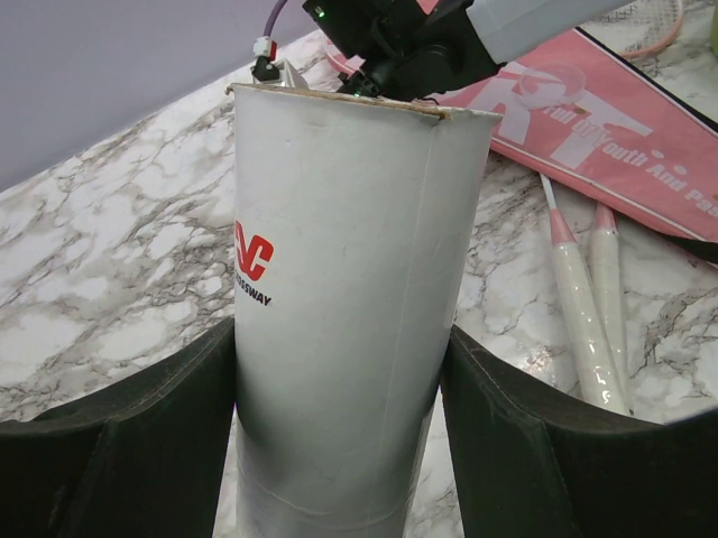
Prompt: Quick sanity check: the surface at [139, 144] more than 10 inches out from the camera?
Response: Yes

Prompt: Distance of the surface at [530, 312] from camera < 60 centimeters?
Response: Yes

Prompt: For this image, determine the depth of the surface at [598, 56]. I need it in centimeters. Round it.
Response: 48 centimeters

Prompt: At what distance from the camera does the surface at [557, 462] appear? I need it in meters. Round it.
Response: 0.06 meters

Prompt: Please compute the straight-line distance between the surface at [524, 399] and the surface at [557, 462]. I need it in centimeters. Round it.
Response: 2 centimeters

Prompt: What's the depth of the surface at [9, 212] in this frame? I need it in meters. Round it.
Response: 0.61 meters

